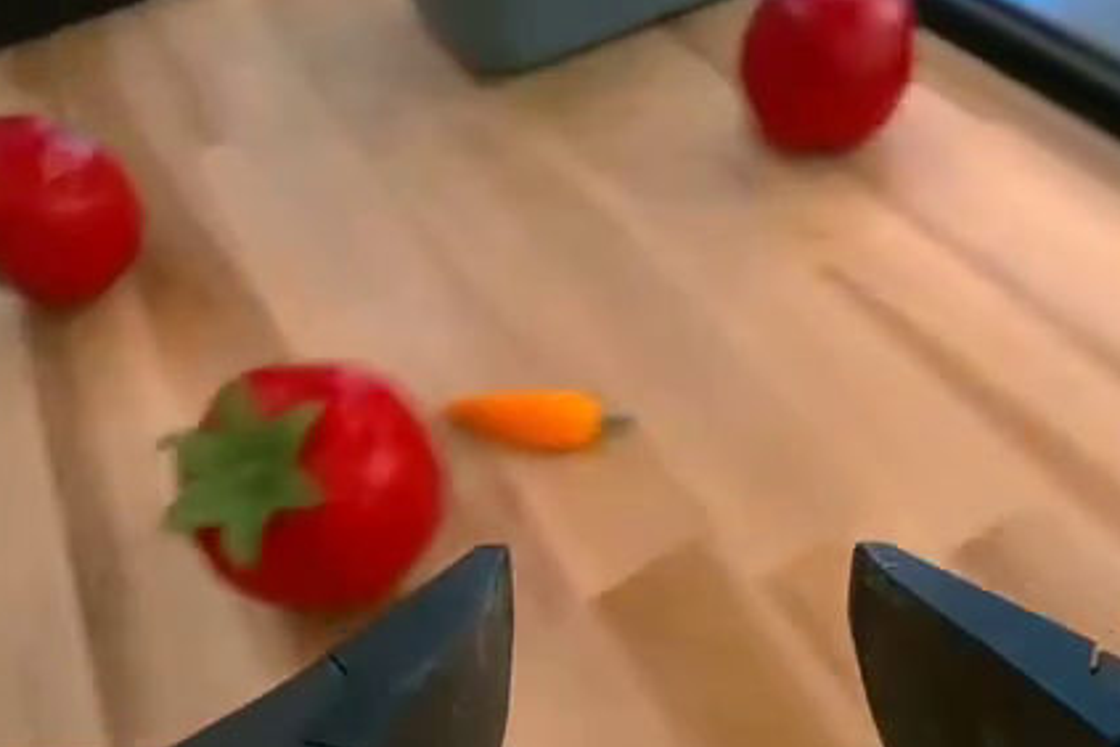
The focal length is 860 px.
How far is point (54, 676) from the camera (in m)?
0.24
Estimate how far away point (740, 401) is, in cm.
27.9
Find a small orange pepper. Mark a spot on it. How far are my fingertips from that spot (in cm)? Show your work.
Where the fingertips would meet: pixel (700, 582), depth ~ 10.9 cm
Small orange pepper: pixel (544, 419), depth ~ 27.0 cm
Forward = object depth - fingertip depth = 27.0 - 10.9 = 16.1 cm
Right of the fingertips ~ -3.3 cm
Down from the fingertips ~ -2.3 cm
Total distance = sqrt(forward**2 + right**2 + down**2) = sqrt(16.1**2 + (-3.3)**2 + (-2.3)**2) = 16.6 cm
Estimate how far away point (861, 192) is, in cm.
33.4
